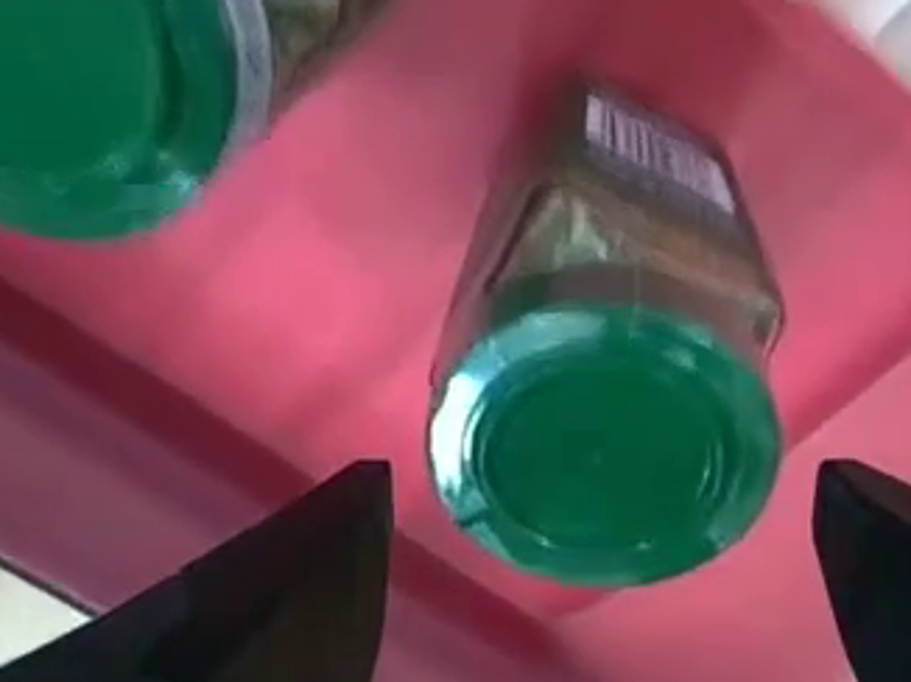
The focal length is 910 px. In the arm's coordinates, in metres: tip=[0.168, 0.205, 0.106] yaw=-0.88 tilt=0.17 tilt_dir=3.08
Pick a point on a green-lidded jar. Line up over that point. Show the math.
Green-lidded jar: at (607, 443)
Where the gripper would land: (609, 483)
Error right in the image ≈ -0.001 m
Error up in the image ≈ 0.006 m
Image right, in the arm's axes = (cos(yaw), sin(yaw)) = (cos(-0.88), sin(-0.88)) = (0.637, -0.771)
Image up, in the arm's axes = (-sin(yaw), cos(yaw)) = (0.771, 0.637)
Move = error right * image right + error up * image up = -0.001 * (0.637, -0.771) + 0.006 * (0.771, 0.637) = (0.004, 0.005) m
Target = tip + move = (0.168, 0.205) + (0.004, 0.005) = (0.172, 0.210) m
Distance to move = sqrt(0.004^2 + 0.005^2) = 0.006 m
Lined up before the move (within 0.02 m)? 0.006 < 0.02, so yes
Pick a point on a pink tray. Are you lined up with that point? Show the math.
Pink tray: at (85, 398)
Where the gripper would land: (609, 483)
Error right in the image ≈ -0.136 m
Error up in the image ≈ -0.053 m, after correcting for the viewing angle (in raw pixels, the point is above the landing spot)
Image right, in the arm's axes = (cos(yaw), sin(yaw)) = (cos(-0.88), sin(-0.88)) = (0.637, -0.771)
Image up, in the arm's axes = (-sin(yaw), cos(yaw)) = (0.771, 0.637)
Move = error right * image right + error up * image up = -0.136 * (0.637, -0.771) + (-0.053) * (0.771, 0.637) = (-0.127, 0.071) m
Target = tip + move = (0.168, 0.205) + (-0.127, 0.071) = (0.041, 0.276) m
Distance to move = sqrt((-0.127)^2 + 0.071^2) = 0.145 m
Lined up (within 0.02 m)? 0.145 >= 0.02, so no
